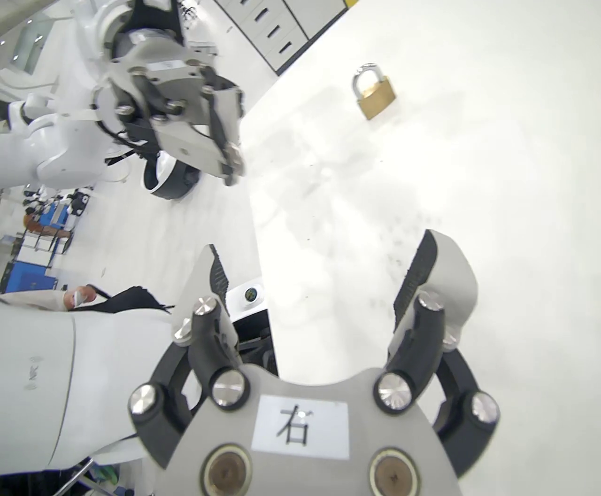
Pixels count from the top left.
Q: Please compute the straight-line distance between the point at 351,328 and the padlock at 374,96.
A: about 27.4 cm
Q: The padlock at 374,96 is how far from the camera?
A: about 28.0 cm
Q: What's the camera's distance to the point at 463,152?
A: about 22.1 cm
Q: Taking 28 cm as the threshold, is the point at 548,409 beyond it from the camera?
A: no
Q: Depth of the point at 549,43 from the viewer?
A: about 20.1 cm
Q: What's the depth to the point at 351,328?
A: about 23.0 cm
